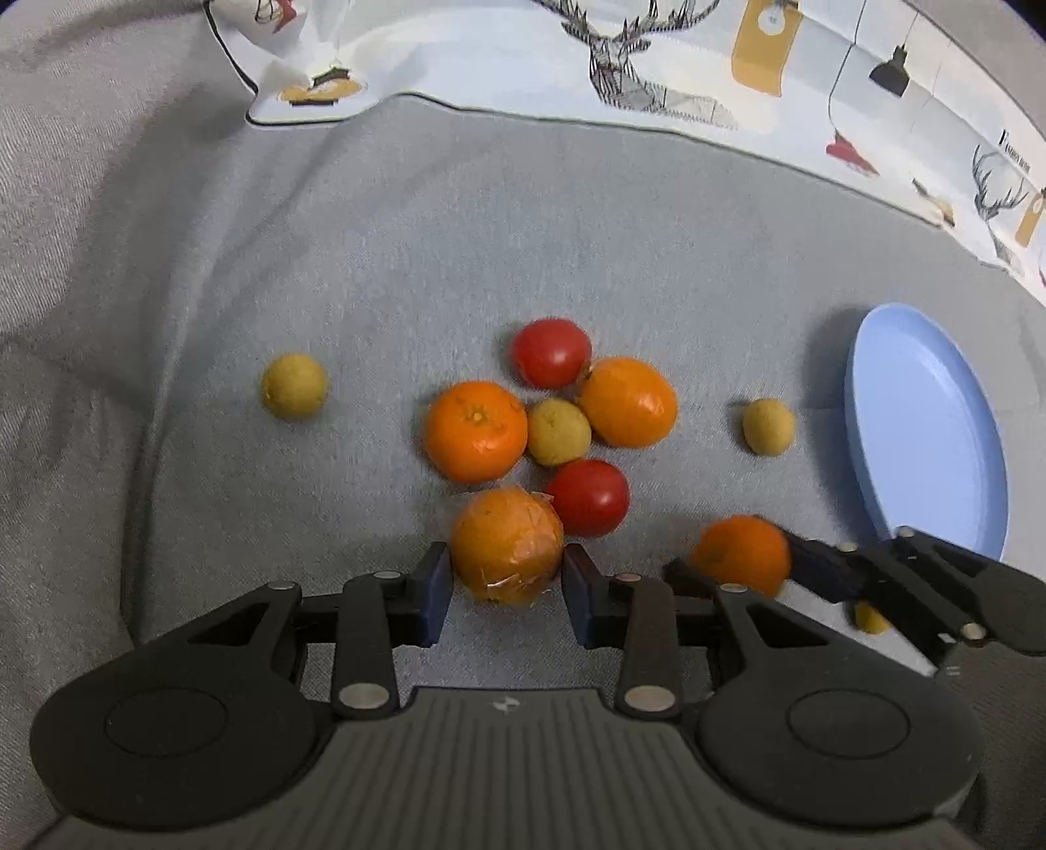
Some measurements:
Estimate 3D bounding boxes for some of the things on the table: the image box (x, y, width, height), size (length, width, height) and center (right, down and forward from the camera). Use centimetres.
1. green olive: [261, 353, 67, 67], [2.6, 2.4, 2.1], [-9.1, -1.4, 18.1] cm
2. green olive: [528, 398, 64, 69], [2.5, 2.4, 2.0], [1.3, 0.5, 19.5] cm
3. red cherry tomato: [511, 318, 81, 72], [3.1, 2.8, 2.2], [1.0, -2.8, 20.4] cm
4. green olive: [742, 399, 54, 57], [2.6, 2.5, 1.8], [11.9, 0.2, 21.7] cm

